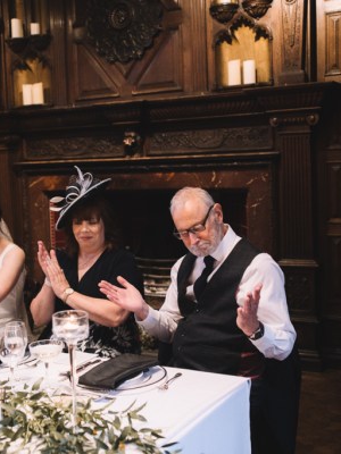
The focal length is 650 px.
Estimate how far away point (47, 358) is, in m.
1.786
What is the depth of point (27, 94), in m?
5.367
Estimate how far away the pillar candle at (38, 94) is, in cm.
533.6
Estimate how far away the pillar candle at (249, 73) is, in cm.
441.8
